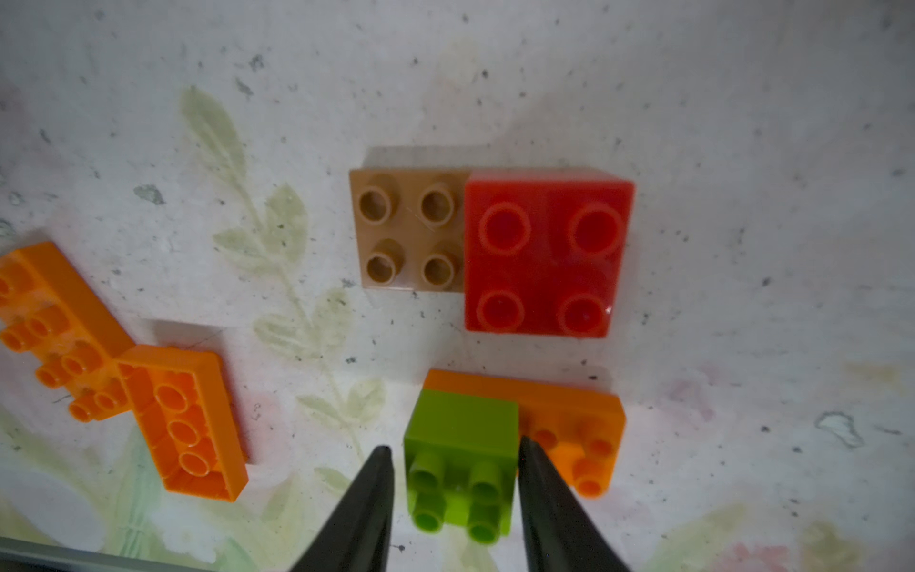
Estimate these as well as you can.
The gap from the gripper tips to the joined brown brick near (x=405, y=228) is around 7cm.
To aim the arm at the green square near (x=459, y=435), jog it 0cm to the right and 1cm up.
